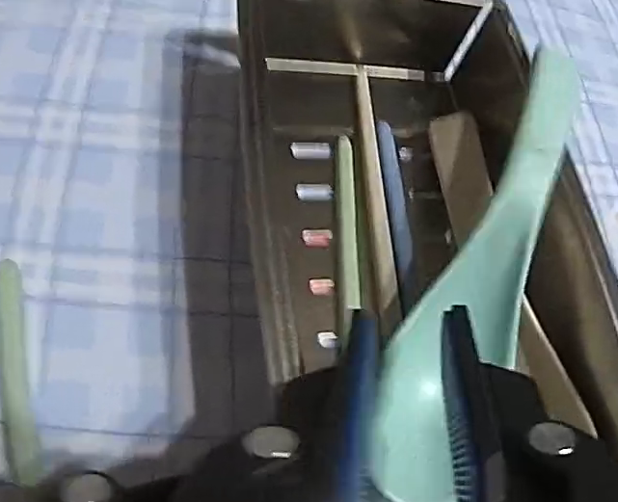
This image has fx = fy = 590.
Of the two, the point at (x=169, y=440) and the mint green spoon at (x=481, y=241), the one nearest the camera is the mint green spoon at (x=481, y=241).
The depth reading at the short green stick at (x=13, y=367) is 0.140 metres.
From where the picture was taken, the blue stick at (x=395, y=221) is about 0.183 metres away.
